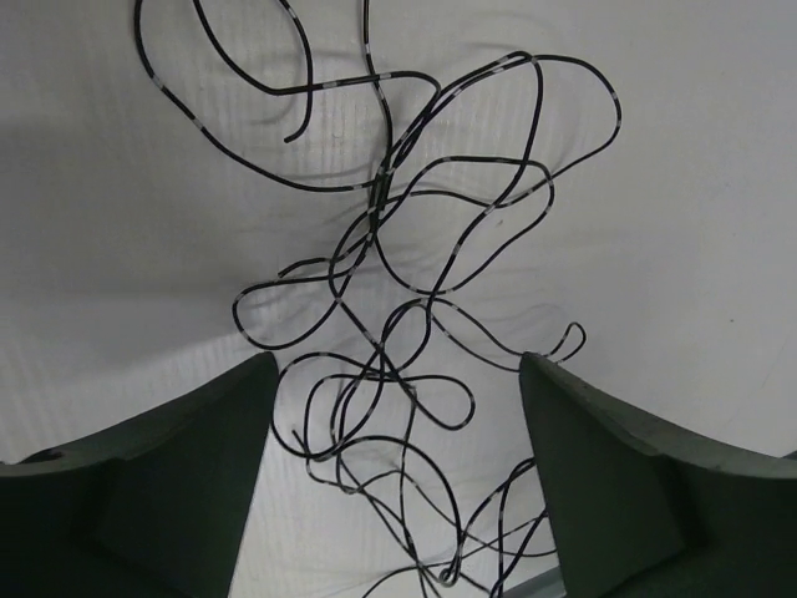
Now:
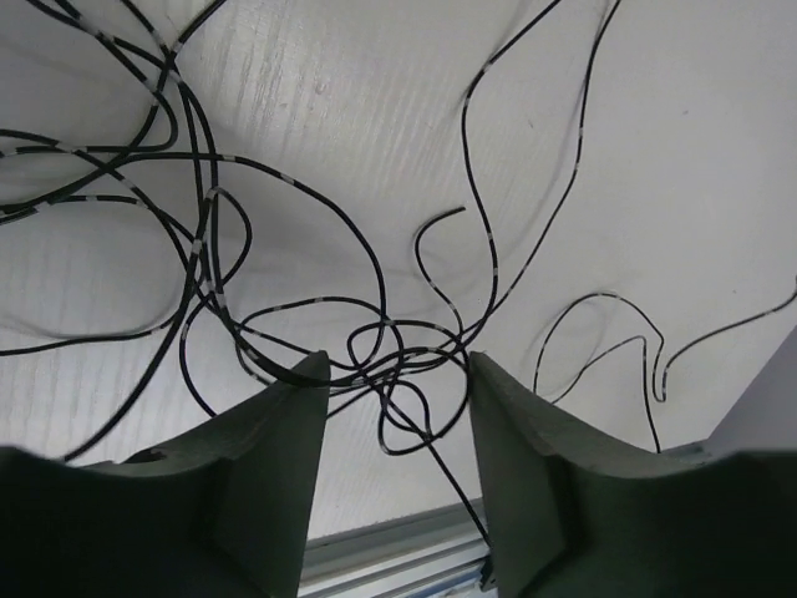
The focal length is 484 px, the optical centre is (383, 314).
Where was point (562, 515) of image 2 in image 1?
on the gripper
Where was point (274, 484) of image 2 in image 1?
on the gripper
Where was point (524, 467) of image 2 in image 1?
on the gripper
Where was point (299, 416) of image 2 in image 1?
on the gripper
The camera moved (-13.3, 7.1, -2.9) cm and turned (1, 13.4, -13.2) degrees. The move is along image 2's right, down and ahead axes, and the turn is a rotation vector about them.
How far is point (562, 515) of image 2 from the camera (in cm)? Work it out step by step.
Match in image 1: it moves with the camera, so can't triangulate
Depth by eye ≈ 6.0 cm
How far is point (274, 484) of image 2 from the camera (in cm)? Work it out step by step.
Match in image 1: it moves with the camera, so can't triangulate
Depth by eye ≈ 8.9 cm
